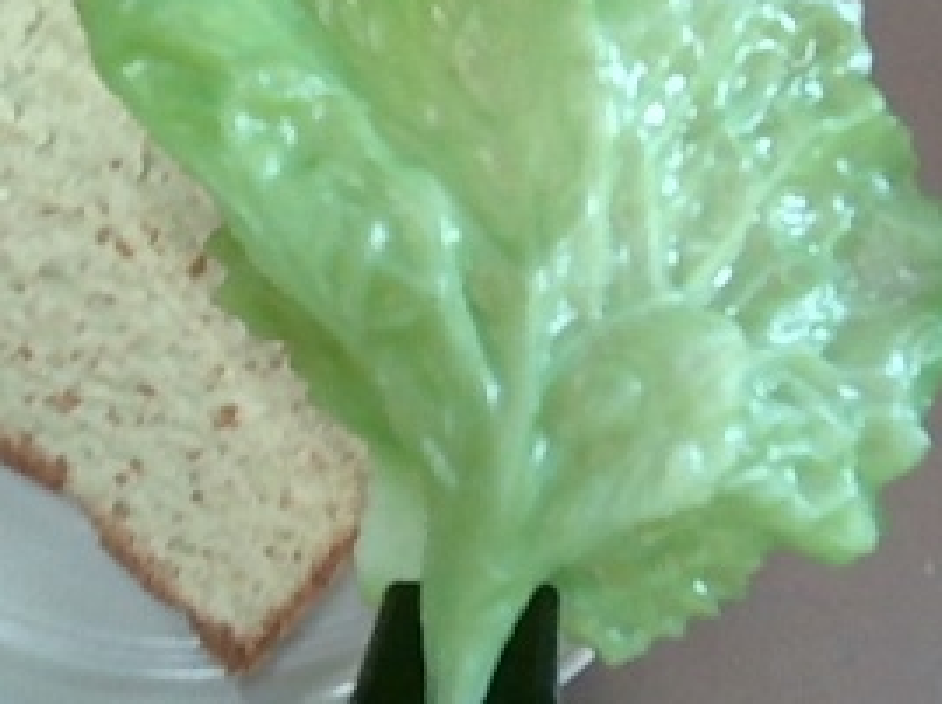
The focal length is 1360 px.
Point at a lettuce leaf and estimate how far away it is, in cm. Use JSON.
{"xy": [551, 155], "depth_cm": 14.1}
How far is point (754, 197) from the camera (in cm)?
15.1
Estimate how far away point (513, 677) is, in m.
0.136
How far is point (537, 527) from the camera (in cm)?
14.2
